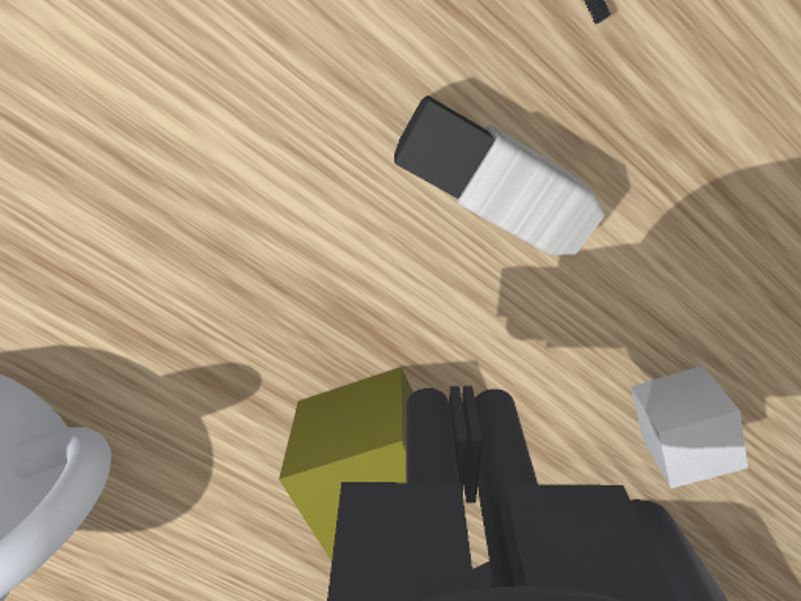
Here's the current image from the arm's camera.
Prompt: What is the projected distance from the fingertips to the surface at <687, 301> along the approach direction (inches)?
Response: ~1.7 in

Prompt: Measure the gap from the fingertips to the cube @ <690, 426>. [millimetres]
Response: ~72 mm

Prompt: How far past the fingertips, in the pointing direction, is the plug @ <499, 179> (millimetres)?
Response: ~24 mm

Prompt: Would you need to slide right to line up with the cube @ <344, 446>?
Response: No

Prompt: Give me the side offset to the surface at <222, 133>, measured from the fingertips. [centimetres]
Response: 5.7 cm left

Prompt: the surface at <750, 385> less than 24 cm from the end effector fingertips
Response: Yes

